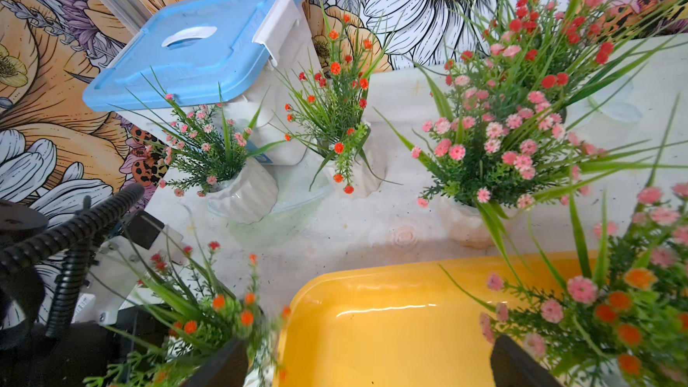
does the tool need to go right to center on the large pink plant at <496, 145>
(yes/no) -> Yes
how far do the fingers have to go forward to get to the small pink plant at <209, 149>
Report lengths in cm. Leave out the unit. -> 24.9
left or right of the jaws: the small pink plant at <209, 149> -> left
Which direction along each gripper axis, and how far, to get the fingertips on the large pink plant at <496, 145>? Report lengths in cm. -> 9.0 right, 3.8 up, 11.8 forward
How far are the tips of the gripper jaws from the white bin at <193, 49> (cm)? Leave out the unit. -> 43.7
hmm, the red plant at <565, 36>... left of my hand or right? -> right
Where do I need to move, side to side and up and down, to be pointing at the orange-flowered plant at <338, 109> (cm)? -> 3.2 left, 4.3 up
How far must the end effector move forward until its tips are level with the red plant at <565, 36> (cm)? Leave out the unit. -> 18.7
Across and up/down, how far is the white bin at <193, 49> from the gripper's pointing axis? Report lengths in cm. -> 24.4 left, 10.1 up
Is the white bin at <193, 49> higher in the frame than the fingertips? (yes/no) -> Yes
